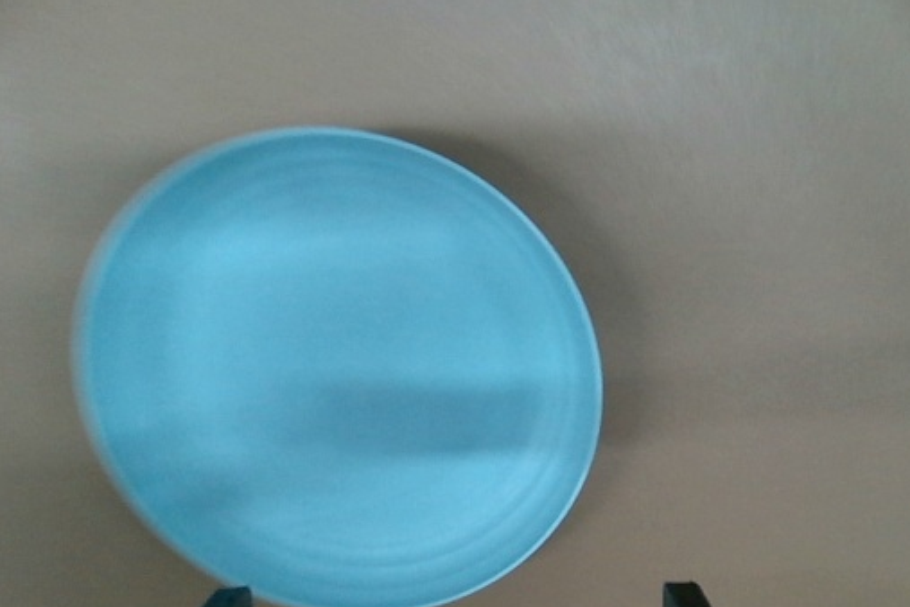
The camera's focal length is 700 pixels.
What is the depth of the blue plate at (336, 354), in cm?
27.8
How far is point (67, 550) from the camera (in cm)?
31.5
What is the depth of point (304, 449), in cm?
29.1
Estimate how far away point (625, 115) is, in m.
0.249
